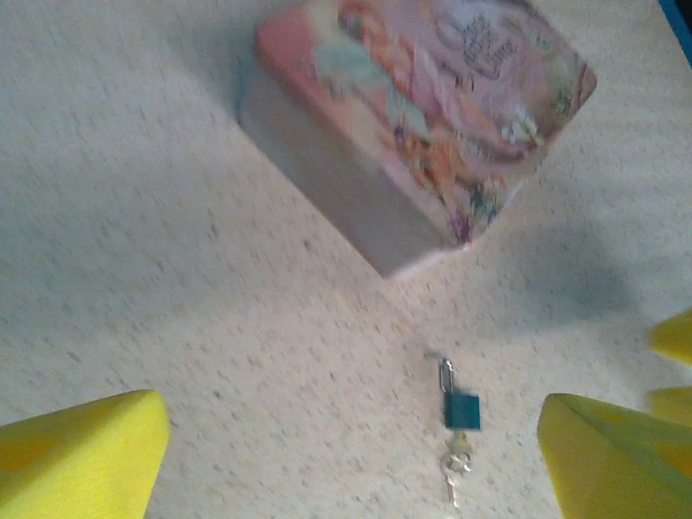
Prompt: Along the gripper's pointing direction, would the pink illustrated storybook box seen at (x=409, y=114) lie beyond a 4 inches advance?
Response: yes

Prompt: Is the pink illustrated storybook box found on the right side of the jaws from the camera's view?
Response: yes

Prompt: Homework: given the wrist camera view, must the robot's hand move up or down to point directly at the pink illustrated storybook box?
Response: up

